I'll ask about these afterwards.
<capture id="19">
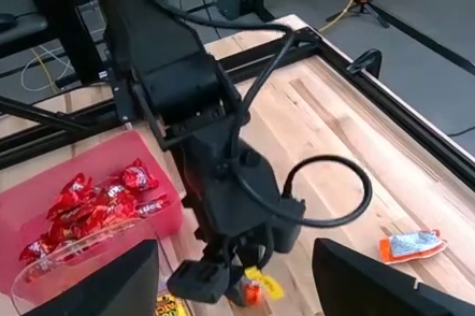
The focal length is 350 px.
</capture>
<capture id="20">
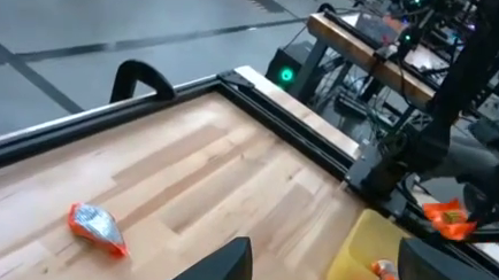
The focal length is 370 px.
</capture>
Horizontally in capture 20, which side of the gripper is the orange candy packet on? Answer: Left
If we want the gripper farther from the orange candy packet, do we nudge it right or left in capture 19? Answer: Left
